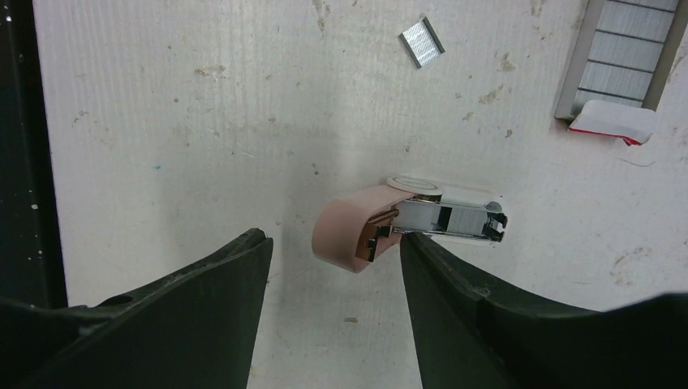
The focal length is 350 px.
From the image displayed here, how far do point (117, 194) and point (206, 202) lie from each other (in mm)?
45

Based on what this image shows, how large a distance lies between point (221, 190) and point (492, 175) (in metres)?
0.136

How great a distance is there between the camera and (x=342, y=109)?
0.168 meters

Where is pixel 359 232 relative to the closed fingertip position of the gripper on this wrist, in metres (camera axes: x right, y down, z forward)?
(0.009, -0.007, -0.041)

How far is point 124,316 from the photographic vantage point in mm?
52

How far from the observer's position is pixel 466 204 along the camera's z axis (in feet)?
0.554

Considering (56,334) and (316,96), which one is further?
(316,96)

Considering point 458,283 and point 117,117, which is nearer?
point 458,283

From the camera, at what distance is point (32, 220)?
0.177 meters

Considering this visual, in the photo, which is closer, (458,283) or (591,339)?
(591,339)

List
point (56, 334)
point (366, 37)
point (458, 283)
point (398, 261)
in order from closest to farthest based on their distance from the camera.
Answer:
point (56, 334) < point (458, 283) < point (366, 37) < point (398, 261)

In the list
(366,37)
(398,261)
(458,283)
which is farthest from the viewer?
(398,261)

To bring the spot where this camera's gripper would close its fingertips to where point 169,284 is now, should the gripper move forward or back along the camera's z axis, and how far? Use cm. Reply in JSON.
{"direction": "back", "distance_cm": 6.6}

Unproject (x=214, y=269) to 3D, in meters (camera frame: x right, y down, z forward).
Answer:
(-0.034, 0.020, 0.094)

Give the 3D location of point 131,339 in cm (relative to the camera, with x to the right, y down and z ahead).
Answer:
(-3.0, 2.1, 5.1)

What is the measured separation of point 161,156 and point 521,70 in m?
0.178

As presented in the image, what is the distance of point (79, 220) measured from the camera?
17.8 cm

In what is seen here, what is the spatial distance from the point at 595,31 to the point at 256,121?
15.9cm

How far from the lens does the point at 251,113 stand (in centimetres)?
16.7

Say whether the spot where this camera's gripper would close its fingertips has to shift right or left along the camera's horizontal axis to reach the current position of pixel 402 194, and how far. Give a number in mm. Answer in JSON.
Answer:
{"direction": "right", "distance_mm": 29}

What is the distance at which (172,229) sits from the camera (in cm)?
18.0

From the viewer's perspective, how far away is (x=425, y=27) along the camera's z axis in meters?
0.159

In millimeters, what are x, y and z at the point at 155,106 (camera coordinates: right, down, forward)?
(-88, -41, 166)

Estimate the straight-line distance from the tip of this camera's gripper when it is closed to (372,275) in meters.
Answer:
0.050

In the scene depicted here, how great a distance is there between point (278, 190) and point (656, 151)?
0.628 feet

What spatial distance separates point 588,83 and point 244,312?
17.6 cm

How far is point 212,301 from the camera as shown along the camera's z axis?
81mm
